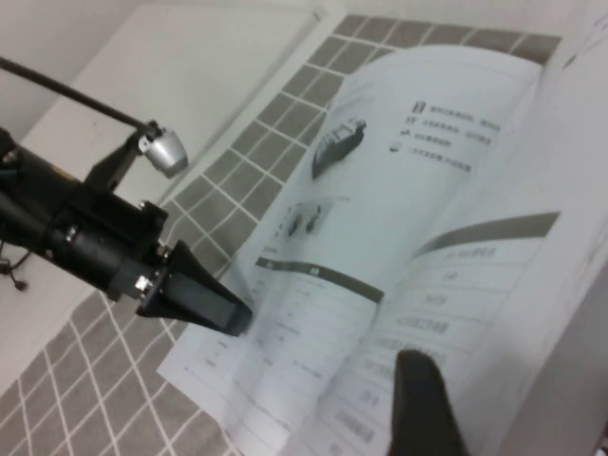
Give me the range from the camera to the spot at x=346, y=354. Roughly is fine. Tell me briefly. Roughly 33 centimeters.
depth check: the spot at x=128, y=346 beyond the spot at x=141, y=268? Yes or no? yes
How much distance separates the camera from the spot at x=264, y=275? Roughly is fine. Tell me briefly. 42 centimeters.
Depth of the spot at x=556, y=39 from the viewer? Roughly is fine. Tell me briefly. Approximately 40 centimeters.
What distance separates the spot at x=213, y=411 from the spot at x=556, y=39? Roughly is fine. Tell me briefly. Estimated: 35 centimeters.
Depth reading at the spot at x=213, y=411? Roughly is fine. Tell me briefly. I'd estimate 39 centimeters.
